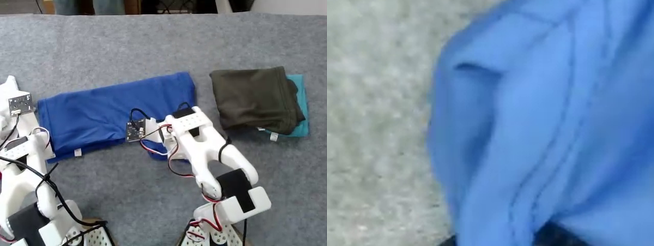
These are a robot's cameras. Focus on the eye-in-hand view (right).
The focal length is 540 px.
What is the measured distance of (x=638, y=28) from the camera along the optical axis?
0.326 ft

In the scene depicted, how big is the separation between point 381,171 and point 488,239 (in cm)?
2.6

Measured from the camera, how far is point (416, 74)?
10.5 centimetres

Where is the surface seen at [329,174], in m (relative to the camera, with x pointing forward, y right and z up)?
(0.116, -0.033, -0.011)

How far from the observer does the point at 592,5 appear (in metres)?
0.097

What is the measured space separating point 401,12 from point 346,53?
1.3cm

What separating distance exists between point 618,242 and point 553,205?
0.017m

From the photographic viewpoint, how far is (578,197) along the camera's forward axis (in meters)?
0.114

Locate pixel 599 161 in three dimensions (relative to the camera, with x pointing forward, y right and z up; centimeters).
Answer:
(11.1, 2.3, -0.8)

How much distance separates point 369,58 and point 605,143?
4.9 cm

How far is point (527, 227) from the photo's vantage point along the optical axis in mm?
114

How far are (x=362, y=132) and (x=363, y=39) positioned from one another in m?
0.019

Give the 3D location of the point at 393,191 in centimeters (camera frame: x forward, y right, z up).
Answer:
(11.6, -2.0, -1.4)

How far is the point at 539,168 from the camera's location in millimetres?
109

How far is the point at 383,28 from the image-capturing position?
4.01 inches

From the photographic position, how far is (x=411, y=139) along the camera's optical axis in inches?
4.36

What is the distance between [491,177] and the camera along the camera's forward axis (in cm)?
10.7

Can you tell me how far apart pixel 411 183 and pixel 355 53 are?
29 mm
